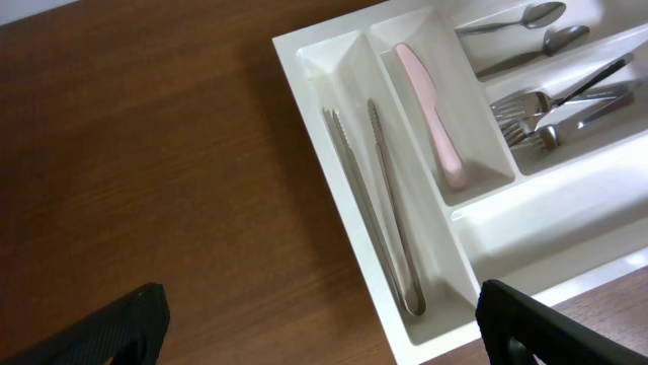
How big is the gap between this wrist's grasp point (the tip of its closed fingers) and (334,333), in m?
0.269

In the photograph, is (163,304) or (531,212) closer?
(163,304)

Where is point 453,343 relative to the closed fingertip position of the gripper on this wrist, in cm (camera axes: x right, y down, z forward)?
(11.4, 10.8, 19.4)

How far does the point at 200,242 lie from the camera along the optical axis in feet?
1.132

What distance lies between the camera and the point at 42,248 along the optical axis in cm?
33.8

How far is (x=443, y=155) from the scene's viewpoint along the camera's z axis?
1.178ft

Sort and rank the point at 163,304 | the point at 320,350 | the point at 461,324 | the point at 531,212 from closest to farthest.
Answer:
the point at 163,304 → the point at 461,324 → the point at 320,350 → the point at 531,212

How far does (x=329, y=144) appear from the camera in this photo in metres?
0.314

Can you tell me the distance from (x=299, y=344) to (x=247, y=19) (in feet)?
1.195

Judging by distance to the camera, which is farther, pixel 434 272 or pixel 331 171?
pixel 434 272

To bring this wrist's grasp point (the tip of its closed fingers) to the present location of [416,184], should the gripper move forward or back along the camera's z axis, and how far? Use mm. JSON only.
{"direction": "forward", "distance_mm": 235}

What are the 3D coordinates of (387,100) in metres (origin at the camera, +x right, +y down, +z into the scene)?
(0.064, -0.084, 0.336)

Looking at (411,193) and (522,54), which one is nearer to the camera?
(411,193)

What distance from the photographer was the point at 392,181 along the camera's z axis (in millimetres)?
355

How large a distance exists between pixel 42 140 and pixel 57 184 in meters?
0.053

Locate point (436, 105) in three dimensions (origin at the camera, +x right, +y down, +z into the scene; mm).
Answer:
(126, -87, 369)

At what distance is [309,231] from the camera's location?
350 mm

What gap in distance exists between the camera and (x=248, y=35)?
381mm

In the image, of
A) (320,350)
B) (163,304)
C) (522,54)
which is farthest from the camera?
(522,54)

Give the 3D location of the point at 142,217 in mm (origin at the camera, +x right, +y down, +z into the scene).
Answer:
(-194, 36, 347)

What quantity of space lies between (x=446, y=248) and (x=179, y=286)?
10.69 inches

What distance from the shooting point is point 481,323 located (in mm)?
94

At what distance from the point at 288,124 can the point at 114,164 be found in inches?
7.59

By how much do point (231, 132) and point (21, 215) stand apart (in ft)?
0.771

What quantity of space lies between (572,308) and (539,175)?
0.154 metres

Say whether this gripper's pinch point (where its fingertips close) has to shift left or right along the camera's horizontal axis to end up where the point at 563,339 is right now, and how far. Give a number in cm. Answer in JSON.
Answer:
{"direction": "right", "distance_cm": 4.7}

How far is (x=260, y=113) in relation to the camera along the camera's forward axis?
368 millimetres
